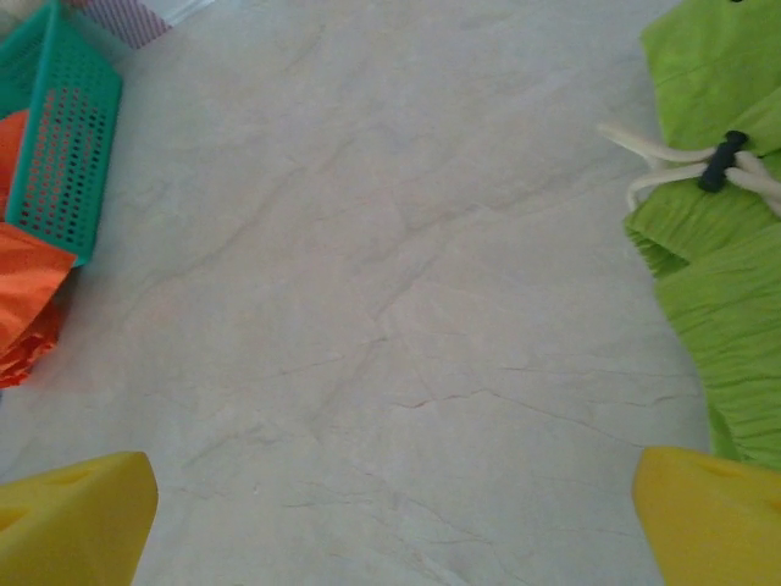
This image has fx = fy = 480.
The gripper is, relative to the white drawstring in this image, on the left.
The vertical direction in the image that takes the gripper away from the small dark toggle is down.
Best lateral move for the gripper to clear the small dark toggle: left.
